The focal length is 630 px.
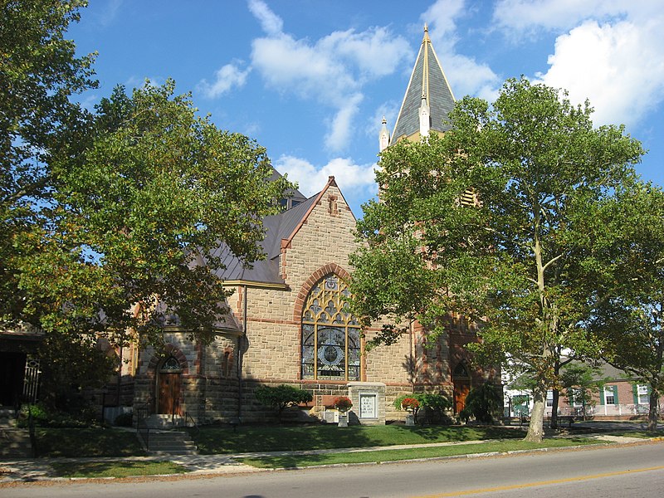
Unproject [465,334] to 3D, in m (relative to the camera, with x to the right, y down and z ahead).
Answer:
(7.52, 4.80, 35.44)

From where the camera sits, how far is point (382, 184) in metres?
26.5

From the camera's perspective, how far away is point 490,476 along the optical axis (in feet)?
46.5

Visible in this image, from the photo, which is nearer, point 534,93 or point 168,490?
point 168,490

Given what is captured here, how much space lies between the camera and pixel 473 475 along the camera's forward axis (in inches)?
567

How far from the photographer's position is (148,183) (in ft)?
48.9

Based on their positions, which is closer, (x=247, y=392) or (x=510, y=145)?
(x=510, y=145)

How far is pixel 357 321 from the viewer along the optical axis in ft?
108

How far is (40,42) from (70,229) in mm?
5799

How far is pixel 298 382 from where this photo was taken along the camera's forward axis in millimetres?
30422

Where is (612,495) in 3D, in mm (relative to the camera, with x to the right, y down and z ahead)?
(4785, 4203, 10727)

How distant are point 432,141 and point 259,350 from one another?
12722mm

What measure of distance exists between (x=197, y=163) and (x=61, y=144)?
11.9 ft

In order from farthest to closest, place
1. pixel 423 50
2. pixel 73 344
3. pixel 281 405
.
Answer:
1. pixel 423 50
2. pixel 281 405
3. pixel 73 344

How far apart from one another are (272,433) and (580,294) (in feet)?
42.8

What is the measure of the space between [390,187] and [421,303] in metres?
4.92

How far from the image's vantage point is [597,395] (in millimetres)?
60875

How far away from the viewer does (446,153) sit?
24234 mm

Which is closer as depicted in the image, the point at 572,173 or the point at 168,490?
the point at 168,490

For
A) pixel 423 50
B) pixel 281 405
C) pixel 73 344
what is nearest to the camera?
pixel 73 344

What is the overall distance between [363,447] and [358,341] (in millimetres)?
9482

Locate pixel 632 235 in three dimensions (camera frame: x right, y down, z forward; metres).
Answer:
(10.17, -0.46, 21.28)

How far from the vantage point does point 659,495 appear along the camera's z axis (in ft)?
34.4
